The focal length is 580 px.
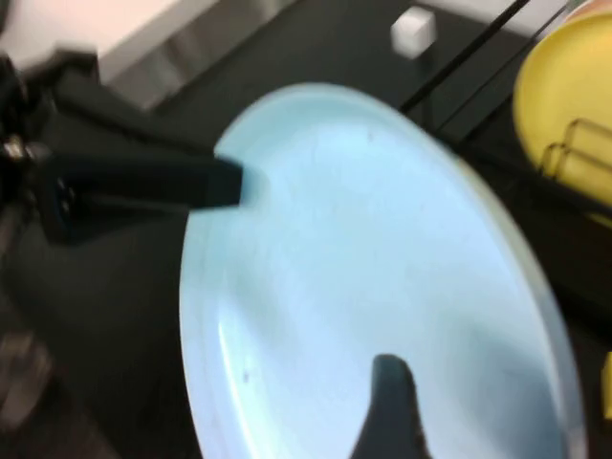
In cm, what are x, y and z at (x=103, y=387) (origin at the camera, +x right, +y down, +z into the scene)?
(-18.0, 13.2, 52.7)

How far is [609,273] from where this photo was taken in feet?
1.50

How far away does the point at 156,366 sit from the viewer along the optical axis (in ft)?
1.72

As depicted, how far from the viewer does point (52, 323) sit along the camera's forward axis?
1.911ft

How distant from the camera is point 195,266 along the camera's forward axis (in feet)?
0.89

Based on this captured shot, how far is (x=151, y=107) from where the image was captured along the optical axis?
725mm

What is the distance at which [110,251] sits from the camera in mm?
615

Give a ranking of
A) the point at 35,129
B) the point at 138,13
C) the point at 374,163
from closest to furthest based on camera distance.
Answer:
the point at 374,163 < the point at 35,129 < the point at 138,13

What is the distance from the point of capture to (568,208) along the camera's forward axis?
19.65 inches

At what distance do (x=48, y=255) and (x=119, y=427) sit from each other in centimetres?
22.9

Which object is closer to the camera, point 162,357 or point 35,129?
point 35,129

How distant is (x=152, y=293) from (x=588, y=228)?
0.40m

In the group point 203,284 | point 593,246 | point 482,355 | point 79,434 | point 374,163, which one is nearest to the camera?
point 482,355

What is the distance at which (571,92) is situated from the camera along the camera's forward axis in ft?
1.46

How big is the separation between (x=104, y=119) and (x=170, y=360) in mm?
346

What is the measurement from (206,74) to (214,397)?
21.65 inches

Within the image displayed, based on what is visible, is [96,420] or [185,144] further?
[96,420]

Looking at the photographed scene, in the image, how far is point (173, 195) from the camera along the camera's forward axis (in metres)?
0.23

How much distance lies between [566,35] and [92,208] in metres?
0.35

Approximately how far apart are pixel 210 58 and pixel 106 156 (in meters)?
0.58

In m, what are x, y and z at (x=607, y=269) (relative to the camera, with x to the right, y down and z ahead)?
(0.240, 0.021, 0.461)

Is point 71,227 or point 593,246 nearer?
point 71,227

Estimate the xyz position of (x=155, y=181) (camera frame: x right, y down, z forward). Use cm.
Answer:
(-5.6, -2.3, 21.9)
